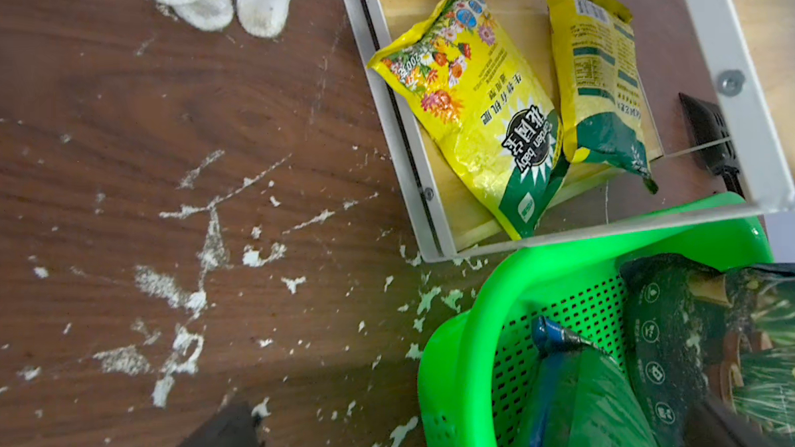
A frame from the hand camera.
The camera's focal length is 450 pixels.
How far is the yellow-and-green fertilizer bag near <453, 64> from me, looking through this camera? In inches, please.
The depth is 10.2 in.
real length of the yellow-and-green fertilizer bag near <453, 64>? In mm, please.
138 mm.
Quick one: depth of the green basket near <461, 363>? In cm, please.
I'd say 17.8 cm.
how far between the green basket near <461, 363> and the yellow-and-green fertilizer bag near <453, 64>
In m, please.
approx 0.152 m
